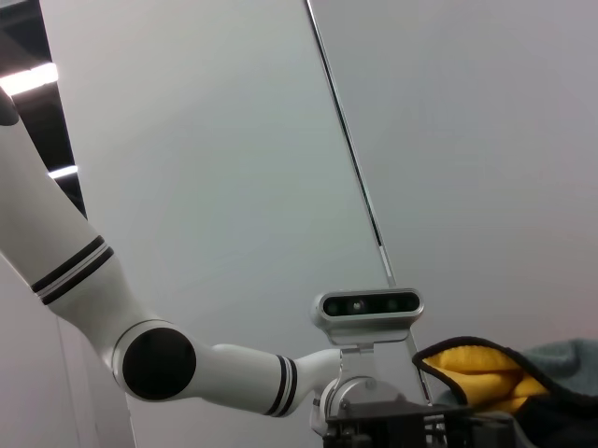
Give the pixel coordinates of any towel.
(x=476, y=369)

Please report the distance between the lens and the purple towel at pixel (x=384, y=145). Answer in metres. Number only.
No purple towel visible.

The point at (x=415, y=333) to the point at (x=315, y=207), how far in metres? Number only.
0.189

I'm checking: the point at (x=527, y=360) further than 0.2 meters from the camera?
Yes.

